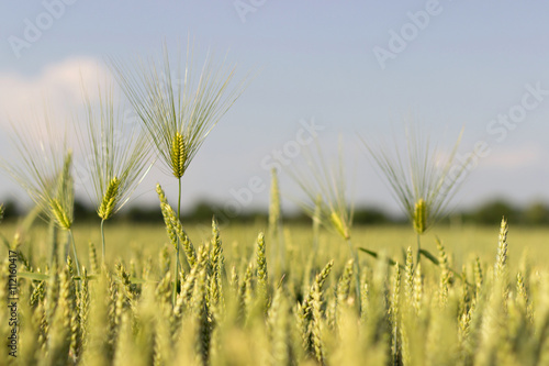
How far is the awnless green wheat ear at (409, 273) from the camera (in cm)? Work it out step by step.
Opposite edges: (409, 246), (408, 300)
Physical size ≈ 5.3 cm
Size in the image = √((409 − 408)² + (300 − 246)²) = 54 px
Focal length ≈ 1750 px
Distance from the camera = focal length × physical size ÷ size in the image = 1750 × 5.3 ÷ 54 = 171.8 cm
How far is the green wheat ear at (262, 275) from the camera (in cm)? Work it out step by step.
Opposite edges: (259, 233), (264, 308)
Physical size ≈ 7.3 cm
Size in the image = √((264 − 259)² + (308 − 233)²) = 75 px
Distance from the camera = focal length × physical size ÷ size in the image = 1750 × 7.3 ÷ 75 = 170.3 cm
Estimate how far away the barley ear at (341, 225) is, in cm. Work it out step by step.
Opposite edges: (330, 213), (349, 239)
Physical size ≈ 3.5 cm
Size in the image = √((349 − 330)² + (239 − 213)²) = 32 px
Distance from the camera = focal length × physical size ÷ size in the image = 1750 × 3.5 ÷ 32 = 191.4 cm
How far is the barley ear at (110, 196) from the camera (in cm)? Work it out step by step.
Opposite edges: (118, 178), (102, 220)
Physical size ≈ 4.5 cm
Size in the image = √((118 − 102)² + (220 − 178)²) = 45 px
Distance from the camera = focal length × physical size ÷ size in the image = 1750 × 4.5 ÷ 45 = 175.0 cm
